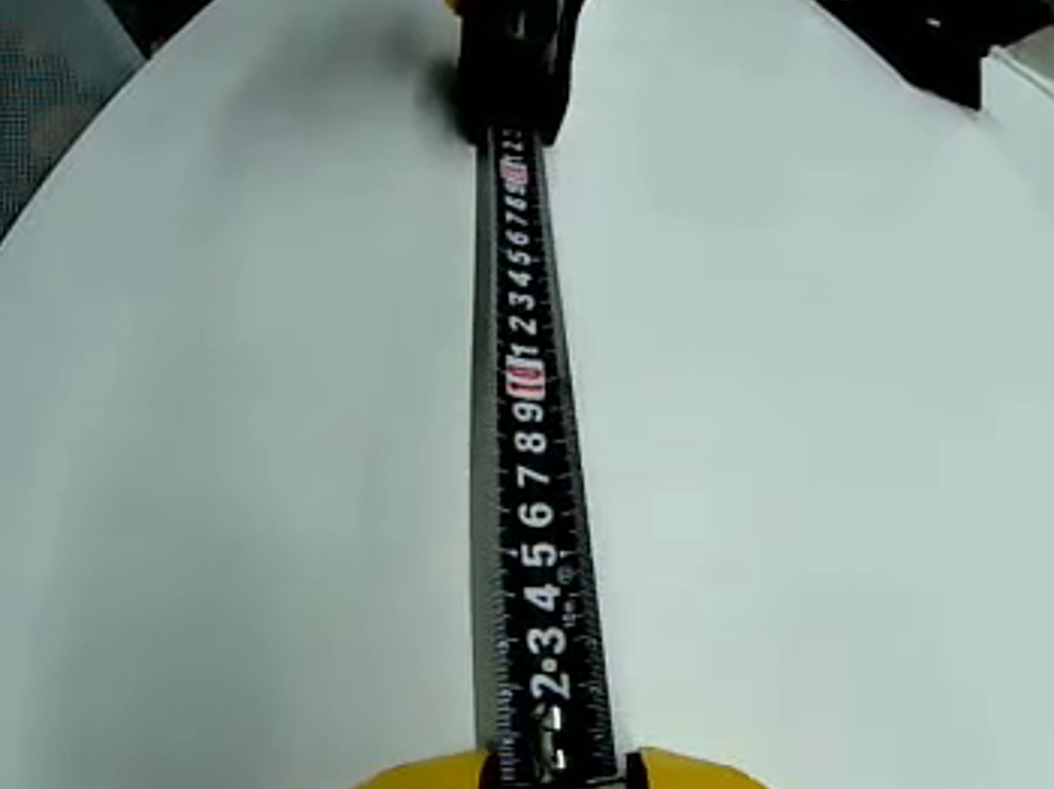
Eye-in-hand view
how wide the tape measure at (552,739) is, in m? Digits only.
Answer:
0.03
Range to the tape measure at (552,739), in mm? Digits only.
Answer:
119
